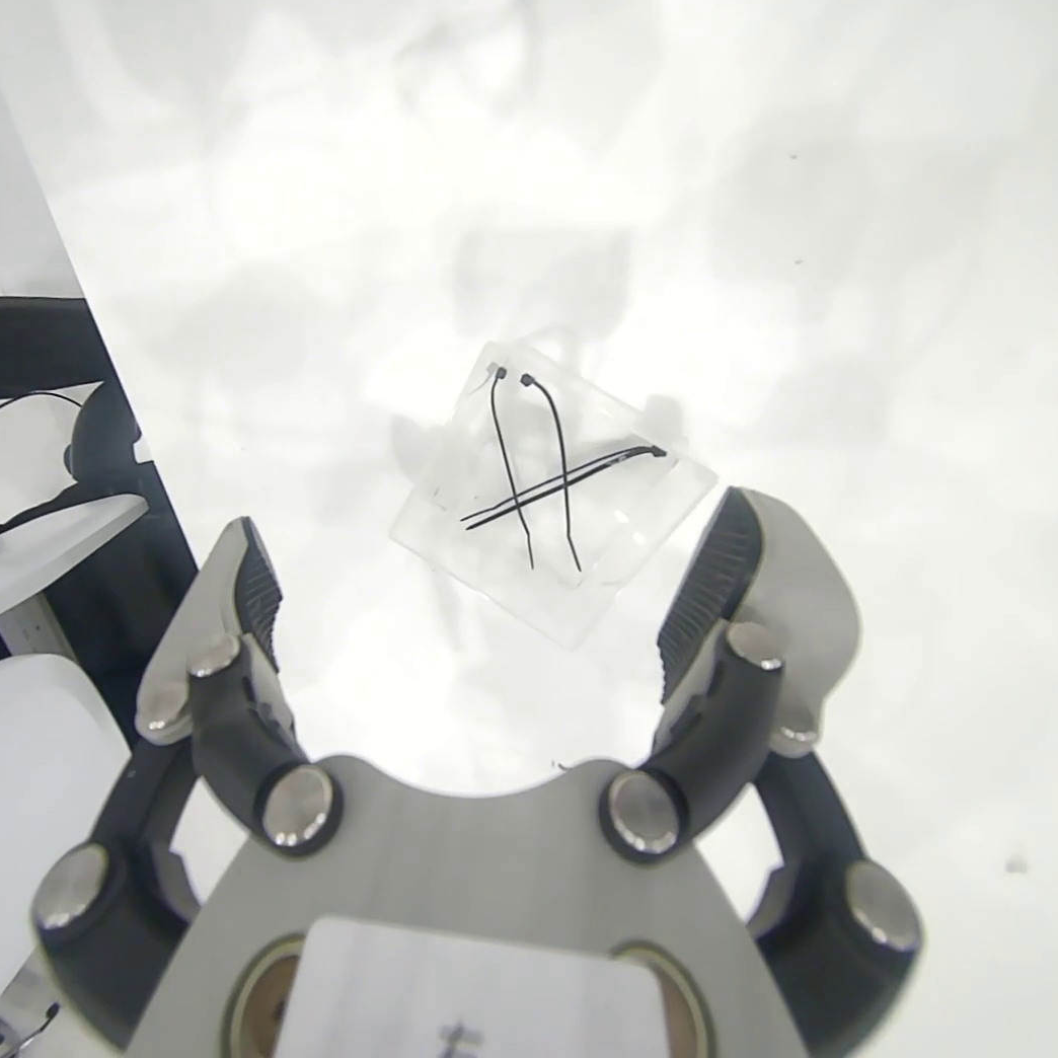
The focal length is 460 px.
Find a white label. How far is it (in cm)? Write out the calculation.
Pixel: (375, 989)
Endpoints: (293, 987), (659, 987)
Span in the image = 659 - 293 = 366 px
Physical span ≈ 3.5 cm
Depth = focal length · physical span / span in the image = 460 · 3.5 / 366 = 4.4 cm
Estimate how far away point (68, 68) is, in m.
0.204
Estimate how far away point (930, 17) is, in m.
0.135
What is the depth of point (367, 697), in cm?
28.5
